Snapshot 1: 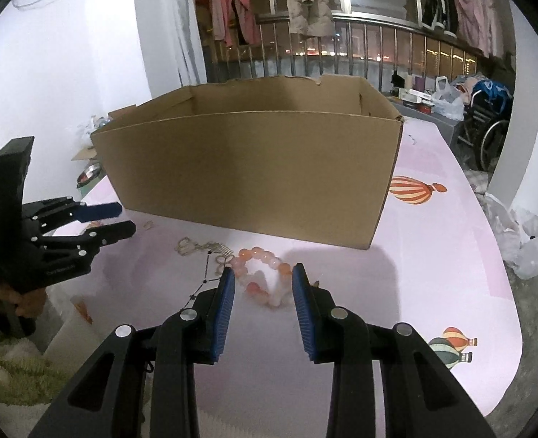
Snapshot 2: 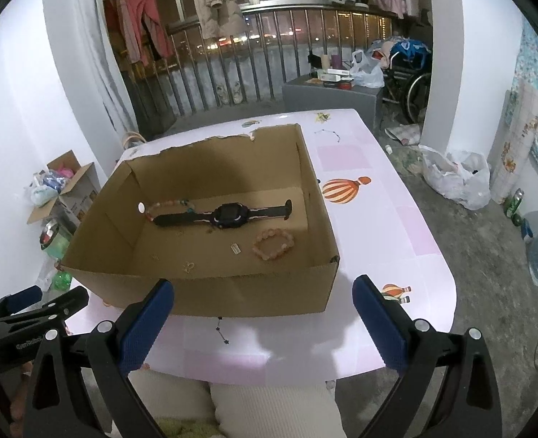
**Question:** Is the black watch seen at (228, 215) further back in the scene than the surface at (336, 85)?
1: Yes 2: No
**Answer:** 2

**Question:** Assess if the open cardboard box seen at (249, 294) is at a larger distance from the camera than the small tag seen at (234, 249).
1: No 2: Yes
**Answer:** 1

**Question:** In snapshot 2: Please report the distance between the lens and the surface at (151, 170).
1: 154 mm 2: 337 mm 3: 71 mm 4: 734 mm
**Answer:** 2

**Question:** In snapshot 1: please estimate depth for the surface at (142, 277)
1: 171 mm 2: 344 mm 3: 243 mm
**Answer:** 1

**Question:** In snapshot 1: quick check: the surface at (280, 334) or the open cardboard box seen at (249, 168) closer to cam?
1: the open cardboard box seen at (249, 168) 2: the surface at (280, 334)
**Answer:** 2

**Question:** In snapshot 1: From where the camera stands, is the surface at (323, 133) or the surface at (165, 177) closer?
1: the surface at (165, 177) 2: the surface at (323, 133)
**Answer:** 2

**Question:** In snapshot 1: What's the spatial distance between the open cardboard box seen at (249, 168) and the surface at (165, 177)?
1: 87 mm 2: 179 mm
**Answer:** 1

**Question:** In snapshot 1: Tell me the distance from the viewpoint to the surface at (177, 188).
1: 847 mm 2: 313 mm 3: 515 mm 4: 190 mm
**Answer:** 4

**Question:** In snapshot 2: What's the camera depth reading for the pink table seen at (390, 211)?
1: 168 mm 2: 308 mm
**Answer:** 2

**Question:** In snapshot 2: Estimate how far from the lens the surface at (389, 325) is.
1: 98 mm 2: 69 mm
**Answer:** 2

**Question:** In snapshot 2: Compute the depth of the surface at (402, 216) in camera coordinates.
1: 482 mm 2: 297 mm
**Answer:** 2

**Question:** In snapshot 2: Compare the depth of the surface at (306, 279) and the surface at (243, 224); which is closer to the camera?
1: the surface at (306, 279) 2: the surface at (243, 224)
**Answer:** 1

